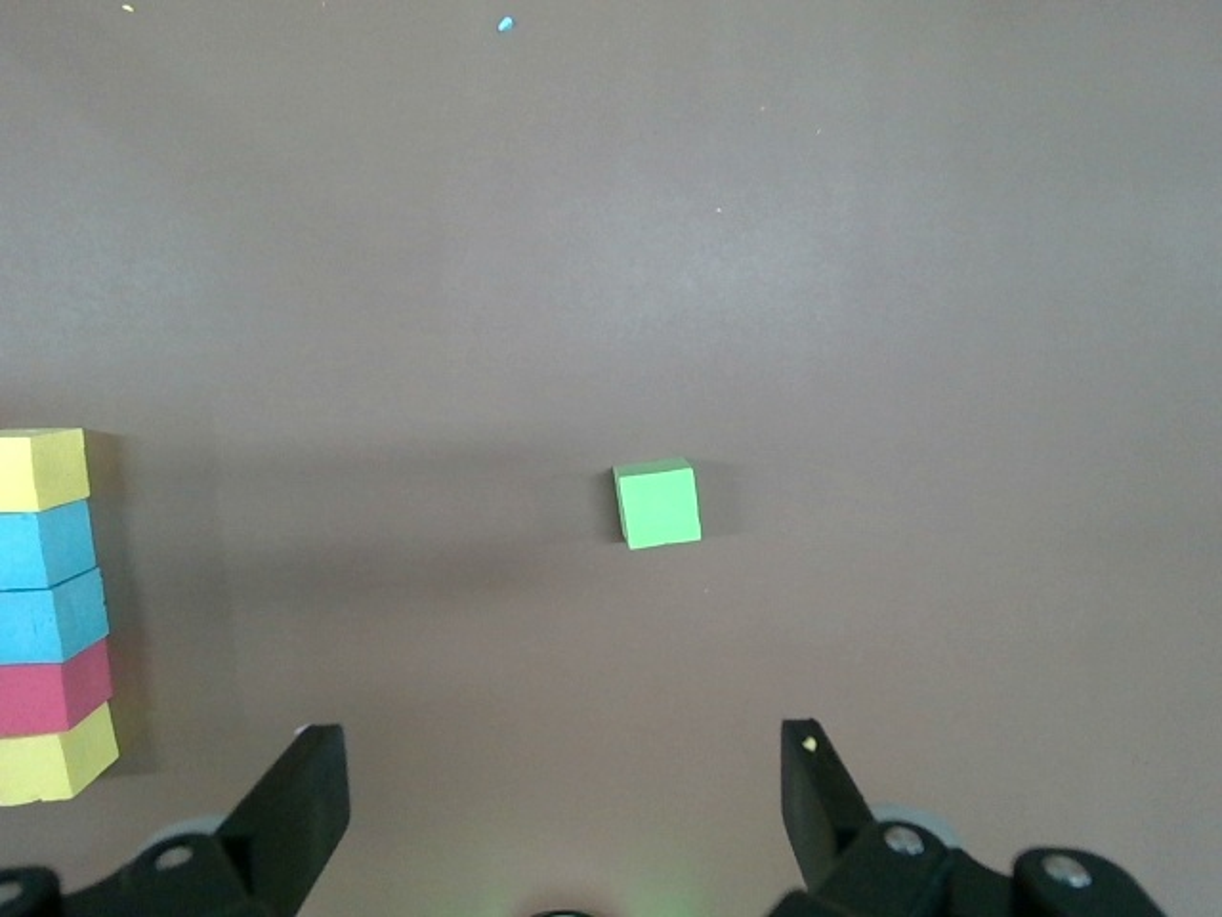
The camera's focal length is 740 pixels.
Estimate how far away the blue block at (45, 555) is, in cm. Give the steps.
True size ≈ 6.0 cm
Opposite edges: (39, 512), (50, 586)
Apparent size = √((50 - 39)² + (586 - 512)²) = 75 px
Depth = focal length × true size / apparent size = 740 × 6.0 / 75 = 59.2 cm
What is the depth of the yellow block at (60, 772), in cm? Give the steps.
True size ≈ 5.7 cm
Opposite edges: (47, 733), (69, 796)
Apparent size = √((69 - 47)² + (796 - 733)²) = 67 px
Depth = focal length × true size / apparent size = 740 × 5.7 / 67 = 63.0 cm
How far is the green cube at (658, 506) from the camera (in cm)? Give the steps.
True size ≈ 6.4 cm
Opposite edges: (652, 463), (664, 543)
Apparent size = √((664 - 652)² + (543 - 463)²) = 81 px
Depth = focal length × true size / apparent size = 740 × 6.4 / 81 = 58.5 cm
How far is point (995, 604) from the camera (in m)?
0.669
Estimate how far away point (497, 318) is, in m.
0.613
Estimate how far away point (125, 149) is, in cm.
57.9
